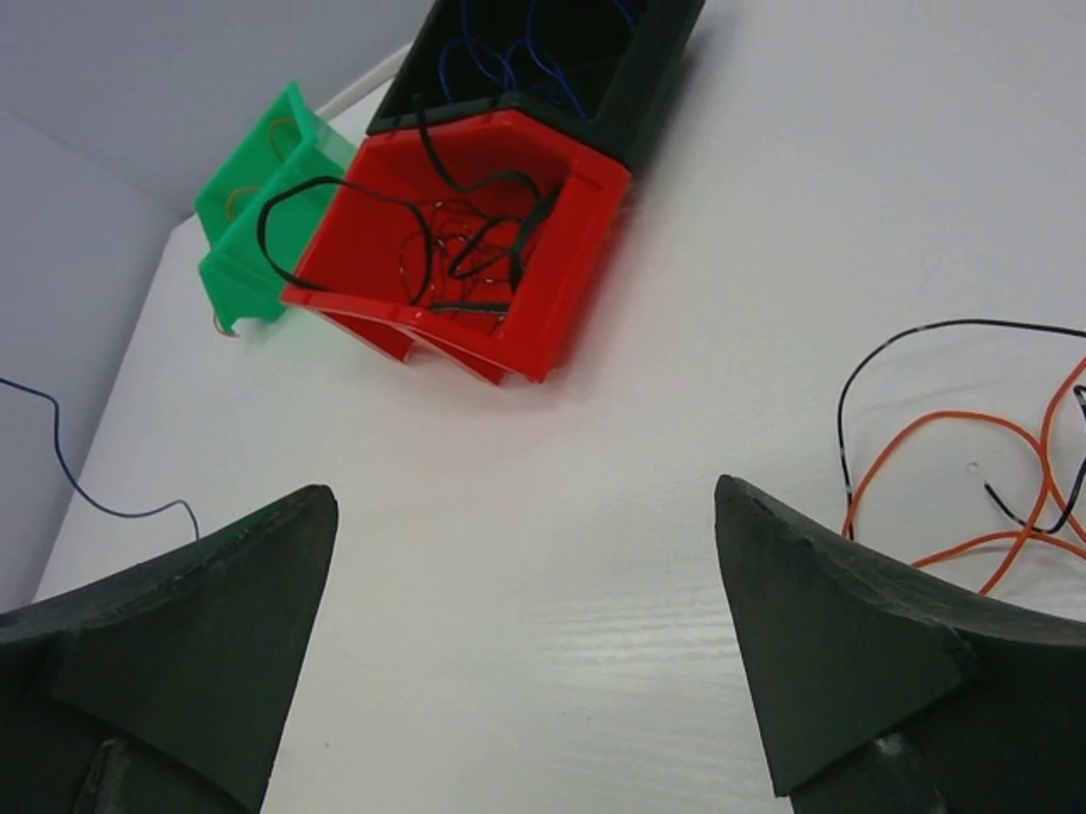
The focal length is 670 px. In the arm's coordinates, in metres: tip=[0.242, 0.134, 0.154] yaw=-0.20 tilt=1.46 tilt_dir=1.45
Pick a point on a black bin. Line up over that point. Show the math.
Black bin: at (594, 72)
Going straight down, the gripper lands at: (761, 623)
Offset right in the image ≈ -0.031 m
Offset up in the image ≈ 0.336 m
Image right, in the arm's axes = (cos(yaw), sin(yaw)) = (cos(-0.20), sin(-0.20)) = (0.980, -0.199)
Image up, in the arm's axes = (-sin(yaw), cos(yaw)) = (0.199, 0.980)
Move = offset right · image right + offset up · image up = -0.031 · (0.980, -0.199) + 0.336 · (0.199, 0.980) = (0.036, 0.335) m
New position = tip + move = (0.242, 0.134) + (0.036, 0.335) = (0.278, 0.469) m
Distance to move = √(0.036² + 0.335²) = 0.337 m
Lined up before the move (within 0.02 m)? 0.337 ≥ 0.02, so no
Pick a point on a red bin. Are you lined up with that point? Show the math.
Red bin: at (363, 255)
Going straight down, the gripper lands at: (761, 623)
Offset right in the image ≈ -0.188 m
Offset up in the image ≈ 0.246 m
Image right, in the arm's axes = (cos(yaw), sin(yaw)) = (cos(-0.20), sin(-0.20)) = (0.980, -0.199)
Image up, in the arm's axes = (-sin(yaw), cos(yaw)) = (0.199, 0.980)
Move = offset right · image right + offset up · image up = -0.188 · (0.980, -0.199) + 0.246 · (0.199, 0.980) = (-0.135, 0.278) m
New position = tip + move = (0.242, 0.134) + (-0.135, 0.278) = (0.107, 0.412) m
Distance to move = √((-0.135)² + 0.278²) = 0.309 m
Lined up (within 0.02 m)? 0.309 ≥ 0.02, so no
